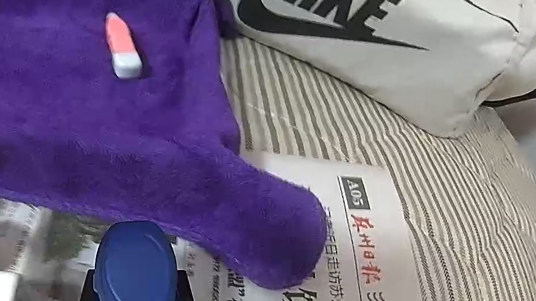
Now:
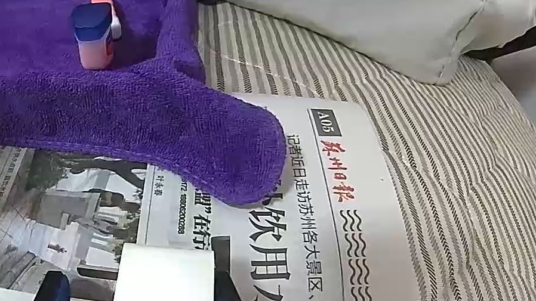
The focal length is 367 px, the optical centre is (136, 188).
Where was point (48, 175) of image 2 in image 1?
[68, 243]
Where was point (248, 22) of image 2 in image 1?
[270, 64]
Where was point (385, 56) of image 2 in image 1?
[405, 109]
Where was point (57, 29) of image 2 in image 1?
[67, 58]
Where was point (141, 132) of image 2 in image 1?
[174, 204]
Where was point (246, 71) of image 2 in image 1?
[272, 124]
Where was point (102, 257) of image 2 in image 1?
out of view
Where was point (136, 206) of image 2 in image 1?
hidden
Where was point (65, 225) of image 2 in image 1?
out of view
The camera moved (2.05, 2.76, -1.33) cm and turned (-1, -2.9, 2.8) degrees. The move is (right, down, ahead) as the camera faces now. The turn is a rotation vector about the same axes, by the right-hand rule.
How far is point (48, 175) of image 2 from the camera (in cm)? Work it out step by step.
Same point in image 1: (68, 243)
Lens distortion: small
With the camera's turn undone = (68, 243) rotated by (1, 2.9, -2.8) degrees = (90, 239)
Parallax in y = 239 - 175 = 64 px
Pixels from centre = 239 - 188 = 51 px
Depth = (focal length * move down - pixels from centre * move ahead) / parallax = (367 * 2.76 - 51 * (-1.33)) / 64 = (1012.92 - (-67.83)) / 64 = 1080.75 / 64 = 16.9 cm
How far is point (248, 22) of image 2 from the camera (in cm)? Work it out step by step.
Same point in image 1: (270, 64)
Lens distortion: too large to triangulate
Depth by eye ~ 26.2 cm
